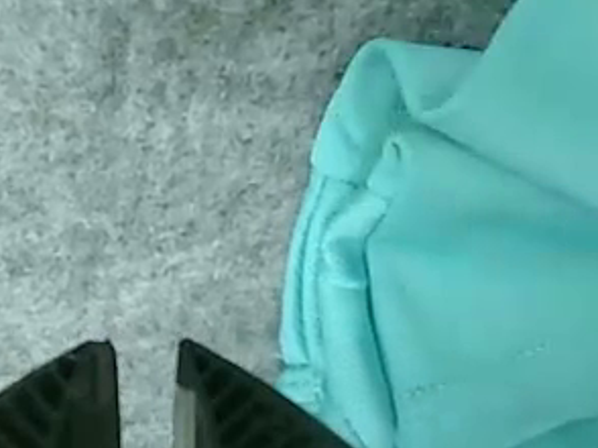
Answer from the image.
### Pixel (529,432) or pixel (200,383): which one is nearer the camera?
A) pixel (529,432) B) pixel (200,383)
B) pixel (200,383)

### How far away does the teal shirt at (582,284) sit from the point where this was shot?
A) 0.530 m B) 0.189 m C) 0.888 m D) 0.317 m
B) 0.189 m

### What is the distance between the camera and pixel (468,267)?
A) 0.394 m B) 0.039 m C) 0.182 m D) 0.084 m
C) 0.182 m

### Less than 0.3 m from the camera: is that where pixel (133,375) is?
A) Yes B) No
A) Yes

